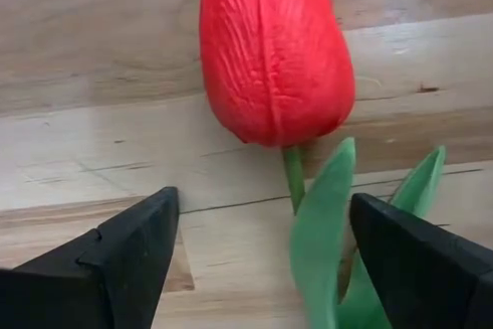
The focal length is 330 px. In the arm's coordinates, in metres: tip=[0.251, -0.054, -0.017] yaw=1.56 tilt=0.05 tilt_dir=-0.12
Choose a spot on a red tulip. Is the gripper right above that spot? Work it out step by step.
Red tulip: at (276, 51)
Where the gripper would land: (271, 207)
Offset right in the picture ≈ -0.003 m
Offset up in the picture ≈ 0.053 m
Picture right, in the arm's axes = (cos(yaw), sin(yaw)) = (cos(1.56), sin(1.56)) = (0.011, 1.000)
Picture up, in the arm's axes = (-sin(yaw), cos(yaw)) = (-1.000, 0.011)
Move = offset right * picture right + offset up * picture up = -0.003 * (0.011, 1.000) + 0.053 * (-1.000, 0.011) = (-0.053, -0.002) m
Goal = tip + move = (0.251, -0.054) + (-0.053, -0.002) = (0.198, -0.056) m
Distance to move = sqrt((-0.053)^2 + (-0.002)^2) = 0.053 m
Lined up (within 0.02 m)? 0.053 >= 0.02, so no
